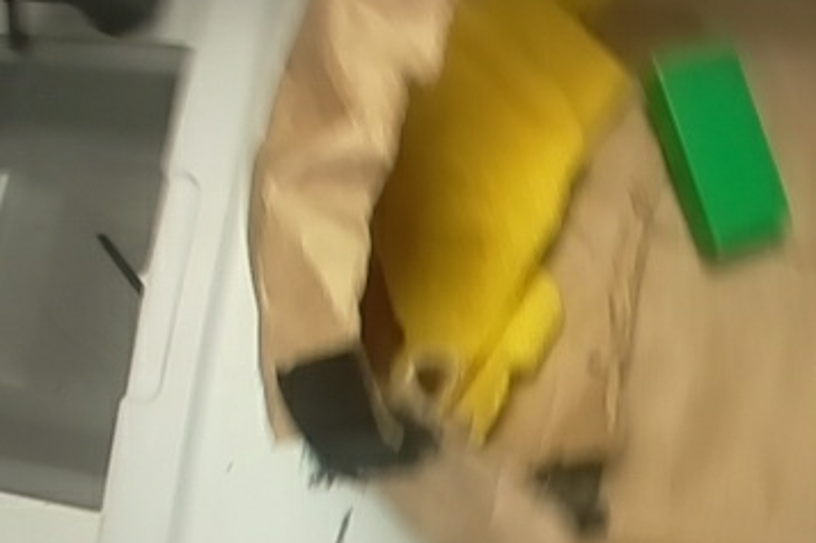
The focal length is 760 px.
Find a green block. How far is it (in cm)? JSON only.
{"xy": [700, 101], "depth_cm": 23.5}
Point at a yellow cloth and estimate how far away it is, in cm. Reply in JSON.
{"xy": [496, 136], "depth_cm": 22.9}
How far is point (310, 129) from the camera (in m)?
0.15
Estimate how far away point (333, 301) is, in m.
0.14
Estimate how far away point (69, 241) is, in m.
0.36
